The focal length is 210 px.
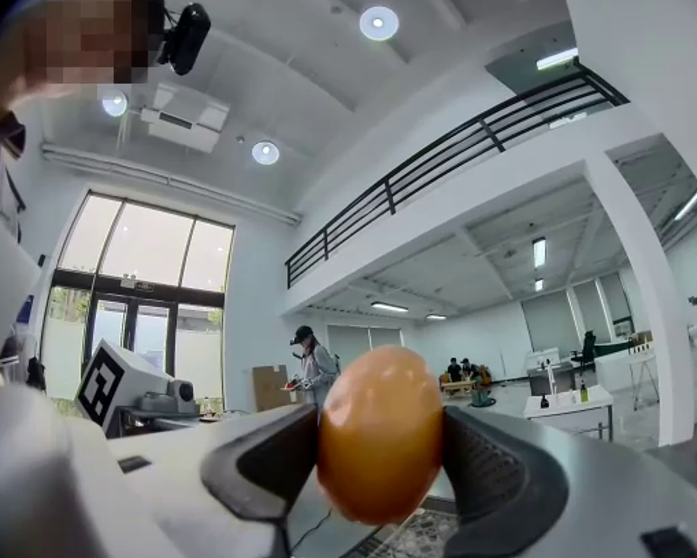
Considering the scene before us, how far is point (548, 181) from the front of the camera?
4.027ft

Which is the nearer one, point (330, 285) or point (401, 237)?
point (401, 237)

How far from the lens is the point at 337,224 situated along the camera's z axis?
3594mm

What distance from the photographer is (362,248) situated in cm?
266.4

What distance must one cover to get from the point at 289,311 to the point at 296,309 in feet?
0.847

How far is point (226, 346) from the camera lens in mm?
3351

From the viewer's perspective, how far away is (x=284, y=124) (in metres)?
3.603

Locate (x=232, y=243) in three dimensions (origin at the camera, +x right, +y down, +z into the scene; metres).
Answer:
(-2.393, -0.755, 4.109)

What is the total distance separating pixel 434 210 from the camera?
1947 millimetres

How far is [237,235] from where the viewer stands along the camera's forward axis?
4185mm

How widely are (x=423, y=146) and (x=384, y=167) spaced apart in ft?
2.255

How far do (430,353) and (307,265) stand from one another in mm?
5000

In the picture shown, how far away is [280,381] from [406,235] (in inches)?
126.71

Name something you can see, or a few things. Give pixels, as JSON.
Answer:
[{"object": "food", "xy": [379, 449]}]

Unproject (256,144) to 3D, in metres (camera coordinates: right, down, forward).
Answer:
(-1.629, -2.318, 3.262)

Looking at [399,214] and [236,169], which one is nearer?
[399,214]

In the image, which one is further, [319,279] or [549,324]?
[549,324]

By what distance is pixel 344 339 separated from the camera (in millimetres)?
5006
